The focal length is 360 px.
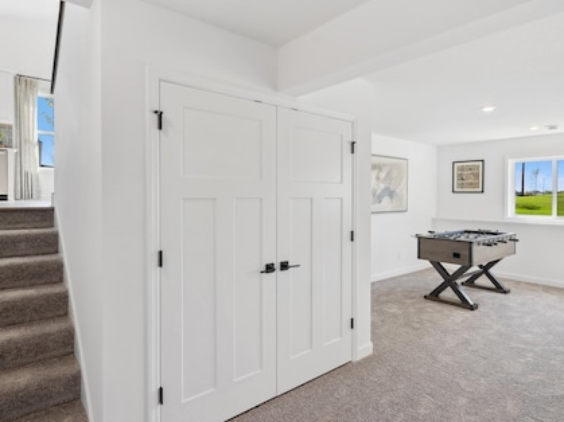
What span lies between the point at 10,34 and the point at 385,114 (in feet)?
20.2

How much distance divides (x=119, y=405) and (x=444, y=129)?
4737mm

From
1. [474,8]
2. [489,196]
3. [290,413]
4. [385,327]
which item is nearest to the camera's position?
[474,8]

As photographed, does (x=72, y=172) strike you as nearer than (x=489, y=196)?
Yes

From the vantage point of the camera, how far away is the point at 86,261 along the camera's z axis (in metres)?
2.19

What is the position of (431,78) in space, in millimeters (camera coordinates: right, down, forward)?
(1253, -1106, 2804)

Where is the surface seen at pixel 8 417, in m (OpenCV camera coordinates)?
(-1.38, 1.06, 2.12)

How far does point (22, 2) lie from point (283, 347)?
620 cm

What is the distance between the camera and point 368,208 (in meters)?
3.02

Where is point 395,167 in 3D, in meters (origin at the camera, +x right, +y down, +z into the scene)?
(1.90, -0.72, 5.70)

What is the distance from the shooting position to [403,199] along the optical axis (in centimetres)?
582

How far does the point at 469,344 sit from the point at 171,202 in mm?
2848

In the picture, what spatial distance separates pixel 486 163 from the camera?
5.67 m

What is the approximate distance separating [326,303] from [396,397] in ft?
2.63

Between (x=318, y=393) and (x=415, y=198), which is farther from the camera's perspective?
(x=415, y=198)

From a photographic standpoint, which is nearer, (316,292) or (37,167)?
(316,292)

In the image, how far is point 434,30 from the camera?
4.85 ft

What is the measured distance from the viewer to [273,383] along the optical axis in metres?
2.48

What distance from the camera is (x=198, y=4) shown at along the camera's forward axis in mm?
1928

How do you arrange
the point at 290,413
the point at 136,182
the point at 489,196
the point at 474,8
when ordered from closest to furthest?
1. the point at 474,8
2. the point at 136,182
3. the point at 290,413
4. the point at 489,196

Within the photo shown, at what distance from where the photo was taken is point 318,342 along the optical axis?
2.72 metres

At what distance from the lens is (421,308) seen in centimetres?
417

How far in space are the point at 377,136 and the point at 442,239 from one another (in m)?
2.07
